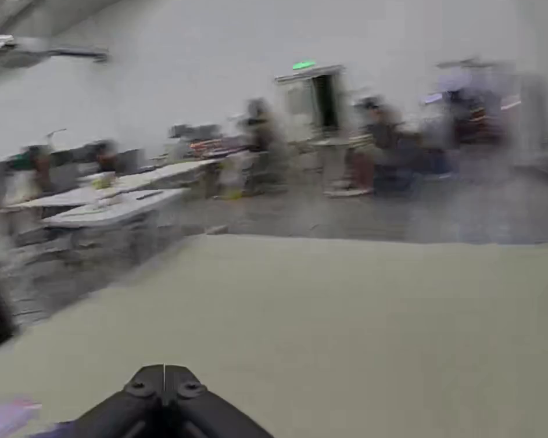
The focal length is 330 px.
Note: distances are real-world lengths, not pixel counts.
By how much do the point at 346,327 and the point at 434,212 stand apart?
108.84 inches

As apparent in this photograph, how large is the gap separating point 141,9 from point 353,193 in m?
7.805

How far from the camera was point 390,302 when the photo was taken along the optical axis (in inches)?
33.79

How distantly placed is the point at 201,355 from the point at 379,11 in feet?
23.319

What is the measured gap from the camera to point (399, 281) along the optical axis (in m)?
0.960

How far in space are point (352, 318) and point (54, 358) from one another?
0.778 m

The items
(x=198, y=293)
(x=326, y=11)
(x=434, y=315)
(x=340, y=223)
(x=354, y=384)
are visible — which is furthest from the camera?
(x=326, y=11)

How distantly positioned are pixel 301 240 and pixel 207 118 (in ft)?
24.246

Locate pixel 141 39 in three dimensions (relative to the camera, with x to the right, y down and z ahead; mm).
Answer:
(-3367, -5134, 7878)

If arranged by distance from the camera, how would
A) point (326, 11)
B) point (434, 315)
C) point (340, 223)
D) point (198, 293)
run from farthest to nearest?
point (326, 11), point (340, 223), point (198, 293), point (434, 315)

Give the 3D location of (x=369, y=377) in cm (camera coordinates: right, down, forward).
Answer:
(20.7, 30.2, 60.8)

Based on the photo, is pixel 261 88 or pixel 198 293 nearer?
pixel 198 293

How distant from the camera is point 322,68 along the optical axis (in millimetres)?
6592

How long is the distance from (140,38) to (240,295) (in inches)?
369.39

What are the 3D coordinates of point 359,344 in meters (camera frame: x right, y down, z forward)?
(0.206, 0.273, 0.714)

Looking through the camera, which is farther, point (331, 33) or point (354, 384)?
point (331, 33)

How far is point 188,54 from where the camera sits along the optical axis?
7596 mm

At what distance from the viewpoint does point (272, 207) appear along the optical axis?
3.992 m

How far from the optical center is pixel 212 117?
799.4cm

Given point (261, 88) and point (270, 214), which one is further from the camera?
point (261, 88)

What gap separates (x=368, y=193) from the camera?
13.708 feet

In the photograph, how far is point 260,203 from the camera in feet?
13.986

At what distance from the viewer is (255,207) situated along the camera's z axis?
409.5 centimetres
